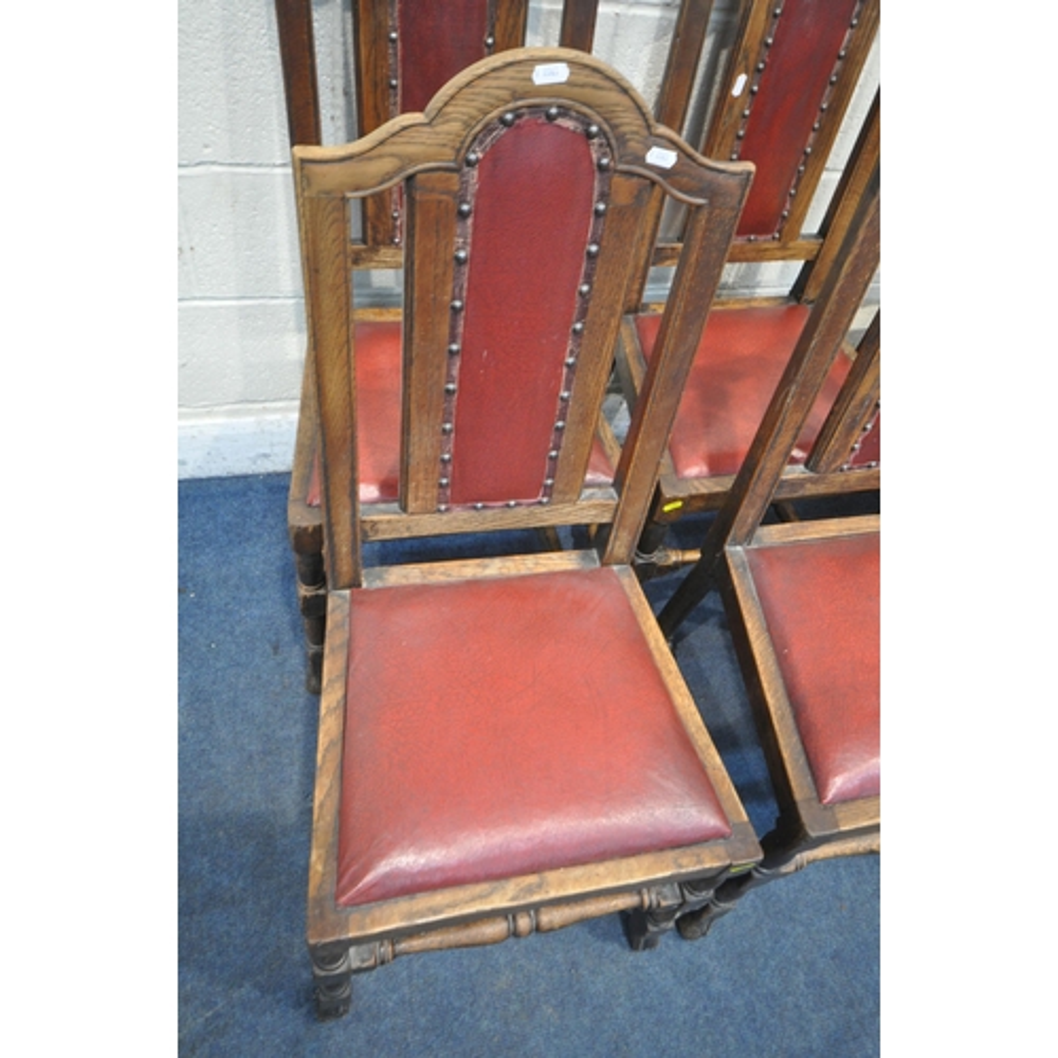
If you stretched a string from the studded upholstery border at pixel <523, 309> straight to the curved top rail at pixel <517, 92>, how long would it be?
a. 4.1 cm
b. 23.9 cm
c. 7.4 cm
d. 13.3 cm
b. 23.9 cm
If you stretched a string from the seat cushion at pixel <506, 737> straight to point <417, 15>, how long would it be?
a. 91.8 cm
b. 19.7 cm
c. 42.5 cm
a. 91.8 cm
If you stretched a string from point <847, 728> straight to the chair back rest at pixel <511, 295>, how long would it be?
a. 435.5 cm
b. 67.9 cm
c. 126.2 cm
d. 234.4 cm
b. 67.9 cm
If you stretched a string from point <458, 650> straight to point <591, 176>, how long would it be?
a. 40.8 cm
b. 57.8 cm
b. 57.8 cm
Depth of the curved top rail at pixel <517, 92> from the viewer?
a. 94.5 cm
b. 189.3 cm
a. 94.5 cm
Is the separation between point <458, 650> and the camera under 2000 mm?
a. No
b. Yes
b. Yes
